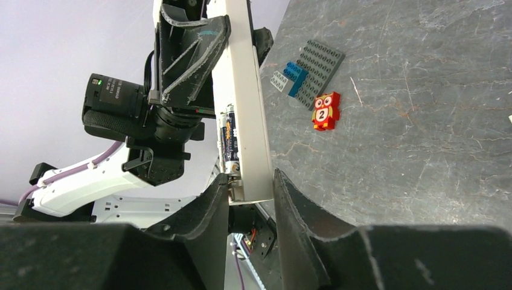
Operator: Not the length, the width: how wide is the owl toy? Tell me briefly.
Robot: 48mm, roughly.
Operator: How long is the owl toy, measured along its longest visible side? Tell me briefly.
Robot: About 71mm.
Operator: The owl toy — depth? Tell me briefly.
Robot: Looks like 489mm.
